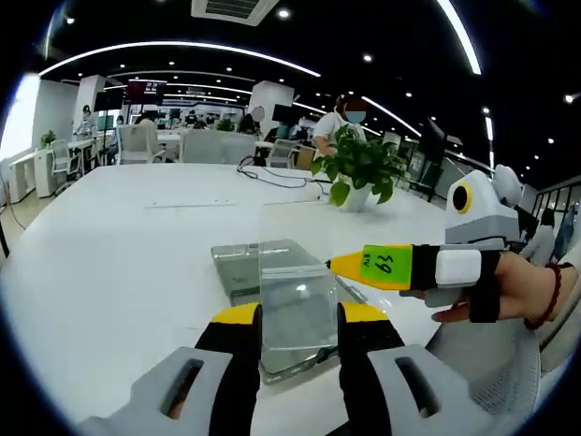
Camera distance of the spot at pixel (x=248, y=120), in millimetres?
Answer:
Looks like 3671 millimetres.
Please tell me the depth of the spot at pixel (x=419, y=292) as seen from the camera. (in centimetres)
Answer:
10.8 centimetres from the camera.
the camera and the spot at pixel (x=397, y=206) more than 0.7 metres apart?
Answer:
Yes
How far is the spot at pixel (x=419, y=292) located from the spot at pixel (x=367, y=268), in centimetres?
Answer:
Close to 4.8 centimetres.
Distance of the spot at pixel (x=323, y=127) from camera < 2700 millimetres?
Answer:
Yes
